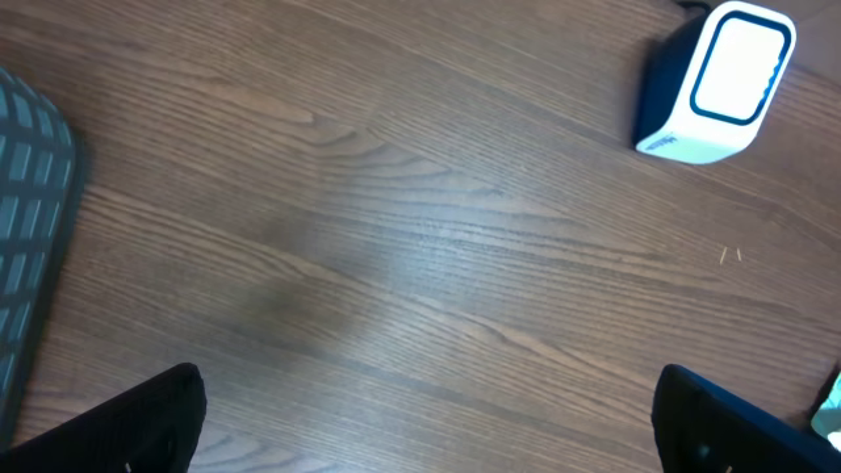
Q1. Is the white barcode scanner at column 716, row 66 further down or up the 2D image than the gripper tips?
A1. up

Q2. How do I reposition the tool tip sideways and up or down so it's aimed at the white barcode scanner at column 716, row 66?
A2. right by 9.9 inches, then up by 1.8 inches

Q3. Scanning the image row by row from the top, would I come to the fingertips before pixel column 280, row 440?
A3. yes

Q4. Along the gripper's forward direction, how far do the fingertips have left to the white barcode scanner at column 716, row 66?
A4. 12.5 inches

